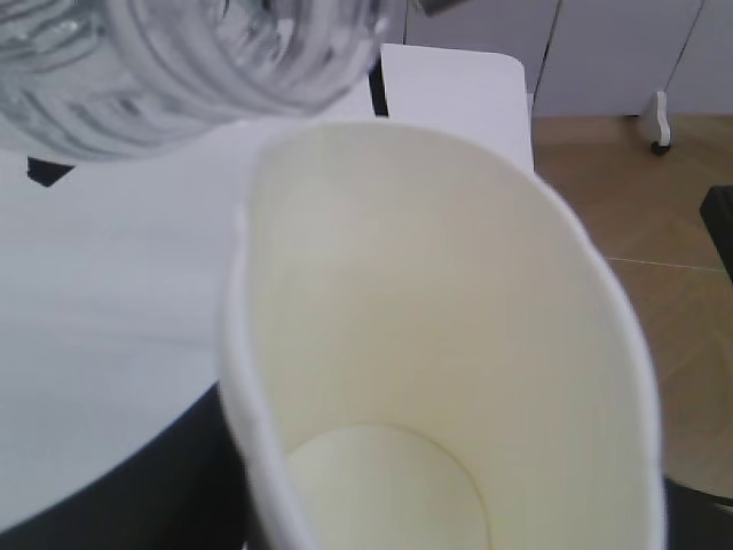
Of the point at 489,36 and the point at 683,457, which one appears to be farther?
the point at 489,36

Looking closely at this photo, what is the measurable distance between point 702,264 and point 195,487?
169.7 cm

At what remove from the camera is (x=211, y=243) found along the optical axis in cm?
41.4

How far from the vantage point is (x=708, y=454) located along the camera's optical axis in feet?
3.724

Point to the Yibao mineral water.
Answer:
(194,63)

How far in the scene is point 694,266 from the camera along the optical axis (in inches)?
58.97

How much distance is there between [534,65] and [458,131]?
1.378 metres

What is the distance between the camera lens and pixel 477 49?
1.698 m

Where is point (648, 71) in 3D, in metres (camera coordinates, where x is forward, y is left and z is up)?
(1.806, -0.896, 0.586)

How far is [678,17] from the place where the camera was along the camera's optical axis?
1680 millimetres

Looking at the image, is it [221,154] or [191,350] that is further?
[221,154]

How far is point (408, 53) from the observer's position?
2.107ft

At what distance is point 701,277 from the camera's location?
57.82 inches

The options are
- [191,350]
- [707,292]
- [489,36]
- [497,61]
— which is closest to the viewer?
[191,350]

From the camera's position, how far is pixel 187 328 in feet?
1.181

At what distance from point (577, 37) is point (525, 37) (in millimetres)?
163

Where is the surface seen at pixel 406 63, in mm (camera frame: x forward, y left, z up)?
(624, -43, 213)

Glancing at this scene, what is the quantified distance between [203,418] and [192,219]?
361 millimetres
